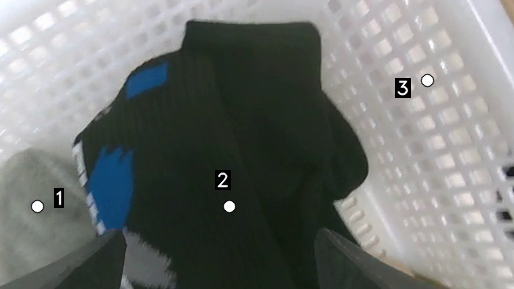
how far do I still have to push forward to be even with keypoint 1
5.1 centimeters more.
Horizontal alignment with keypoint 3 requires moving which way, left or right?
Easy: right.
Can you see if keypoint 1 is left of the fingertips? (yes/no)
yes
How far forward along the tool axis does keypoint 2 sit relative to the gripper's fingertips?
3.9 centimeters forward.
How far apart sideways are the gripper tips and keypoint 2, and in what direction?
Something like 0.6 centimeters to the right.
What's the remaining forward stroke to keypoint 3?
That'd be 7.6 centimeters.
